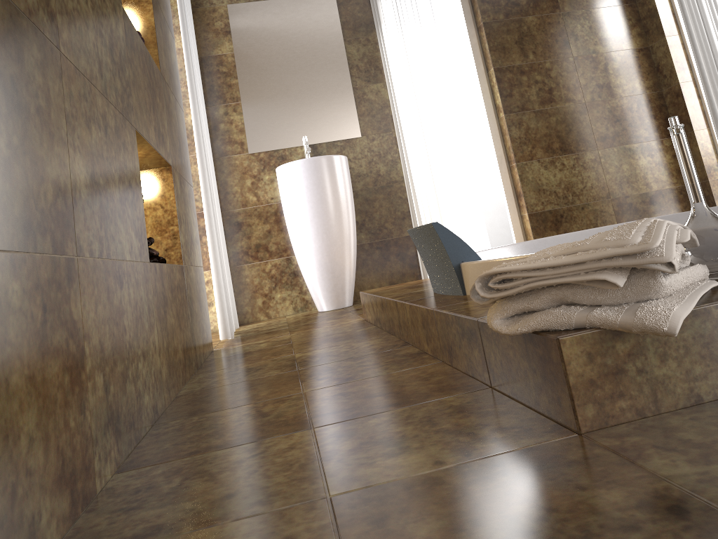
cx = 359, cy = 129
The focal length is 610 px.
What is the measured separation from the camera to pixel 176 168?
2297mm

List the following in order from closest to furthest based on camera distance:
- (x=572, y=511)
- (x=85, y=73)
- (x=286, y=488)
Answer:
(x=572, y=511) → (x=286, y=488) → (x=85, y=73)

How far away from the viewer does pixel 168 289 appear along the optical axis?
1.76 metres

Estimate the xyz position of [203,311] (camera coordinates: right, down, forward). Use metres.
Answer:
(-0.64, 0.74, 2.48)

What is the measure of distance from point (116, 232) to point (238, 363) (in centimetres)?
100

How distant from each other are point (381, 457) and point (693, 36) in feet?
13.4

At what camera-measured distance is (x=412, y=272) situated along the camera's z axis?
4.00 m

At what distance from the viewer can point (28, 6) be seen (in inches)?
36.6

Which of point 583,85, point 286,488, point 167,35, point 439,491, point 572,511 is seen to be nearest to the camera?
point 572,511

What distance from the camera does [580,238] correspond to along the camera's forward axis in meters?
2.77

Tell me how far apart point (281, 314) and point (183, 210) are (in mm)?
1742

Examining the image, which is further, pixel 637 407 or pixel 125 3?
pixel 125 3

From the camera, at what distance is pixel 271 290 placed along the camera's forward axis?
152 inches

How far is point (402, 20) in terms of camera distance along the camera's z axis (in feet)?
14.3

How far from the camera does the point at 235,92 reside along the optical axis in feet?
13.5

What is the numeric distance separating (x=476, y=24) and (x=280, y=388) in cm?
360

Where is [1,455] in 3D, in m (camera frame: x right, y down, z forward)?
(-0.38, 0.34, 0.64)

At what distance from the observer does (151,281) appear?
154cm

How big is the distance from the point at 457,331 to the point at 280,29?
3.26 metres

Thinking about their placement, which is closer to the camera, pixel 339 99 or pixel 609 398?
pixel 609 398

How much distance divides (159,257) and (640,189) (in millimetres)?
3653

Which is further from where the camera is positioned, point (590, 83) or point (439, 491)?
point (590, 83)

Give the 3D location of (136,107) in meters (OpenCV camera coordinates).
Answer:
(-0.62, -0.06, 1.68)
